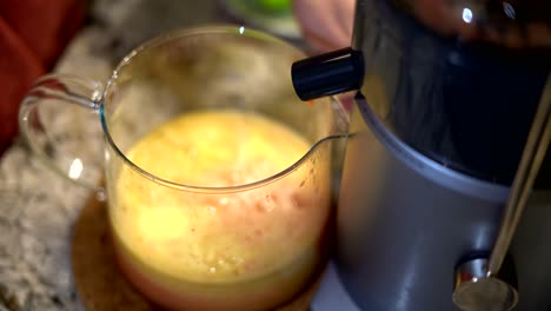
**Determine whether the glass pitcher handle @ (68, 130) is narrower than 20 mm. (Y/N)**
N

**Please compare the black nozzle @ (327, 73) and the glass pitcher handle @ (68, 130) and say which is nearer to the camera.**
black nozzle

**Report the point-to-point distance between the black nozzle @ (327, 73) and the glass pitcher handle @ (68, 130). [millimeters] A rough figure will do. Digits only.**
235

